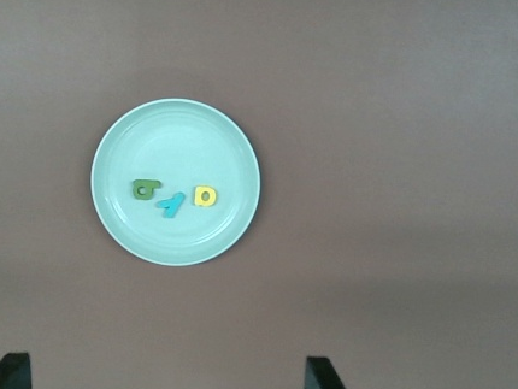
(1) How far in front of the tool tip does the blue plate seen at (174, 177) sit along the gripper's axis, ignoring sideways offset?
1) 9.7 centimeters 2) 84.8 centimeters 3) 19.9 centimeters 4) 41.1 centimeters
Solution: 4
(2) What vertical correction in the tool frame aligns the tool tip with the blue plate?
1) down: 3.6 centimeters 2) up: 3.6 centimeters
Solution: 2
